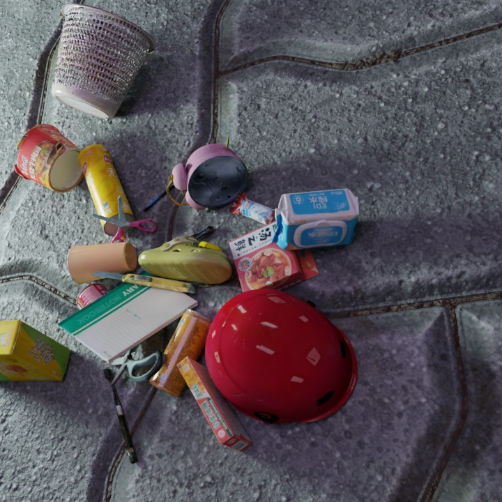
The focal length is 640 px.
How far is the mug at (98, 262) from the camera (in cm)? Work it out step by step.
Edge pixels: (67, 266), (137, 260)
Actual span across the view ≈ 13.9 cm
Apparent span = √((137 − 67)² + (266 − 260)²) = 70 px
Depth = focal length × actual span / apparent span = 640 × 13.9 / 70 = 127.1 cm
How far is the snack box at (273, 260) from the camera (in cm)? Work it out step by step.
Edge pixels: (238, 280), (311, 251)
Actual span across the view ≈ 13.5 cm
Apparent span = √((311 − 238)² + (280 − 251)²) = 79 px
Depth = focal length × actual span / apparent span = 640 × 13.5 / 79 = 109.4 cm
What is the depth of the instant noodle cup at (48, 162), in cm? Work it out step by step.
Edge pixels: (15, 169), (82, 169)
Actual span across the view ≈ 15.1 cm
Apparent span = 82 − 15 = 67 px
Depth = focal length × actual span / apparent span = 640 × 15.1 / 67 = 144.2 cm
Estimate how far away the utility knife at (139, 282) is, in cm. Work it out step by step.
Edge pixels: (93, 273), (196, 290)
Actual span across the view ≈ 19.6 cm
Apparent span = √((196 − 93)² + (290 − 273)²) = 104 px
Depth = focal length × actual span / apparent span = 640 × 19.6 / 104 = 120.6 cm
